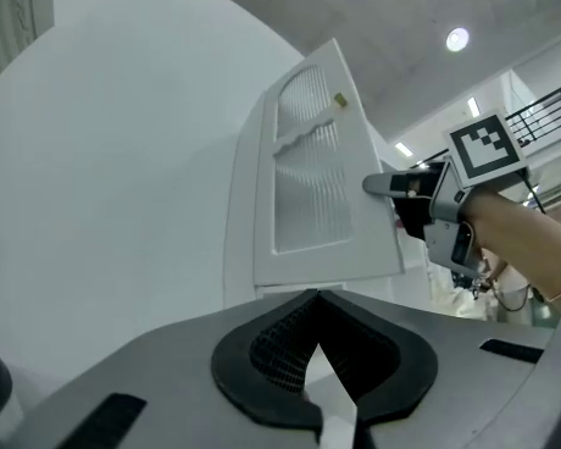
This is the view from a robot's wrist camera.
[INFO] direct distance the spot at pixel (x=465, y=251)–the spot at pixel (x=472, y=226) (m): 0.028
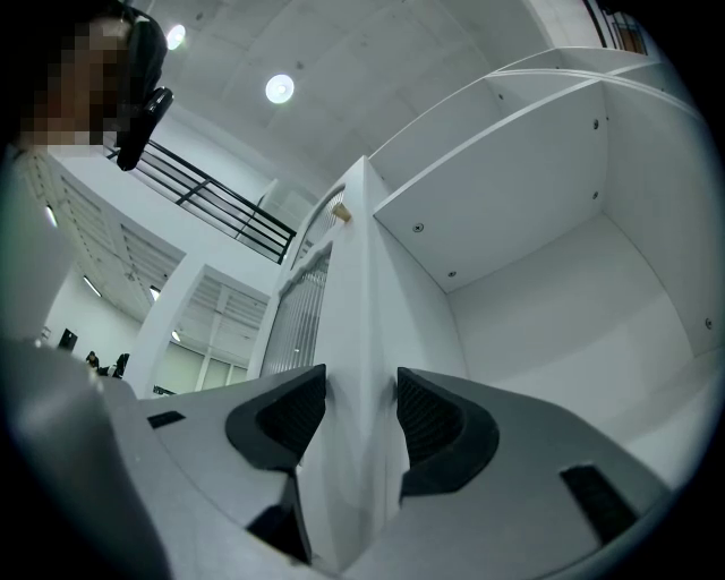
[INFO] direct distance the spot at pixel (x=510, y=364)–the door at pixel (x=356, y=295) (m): 0.265
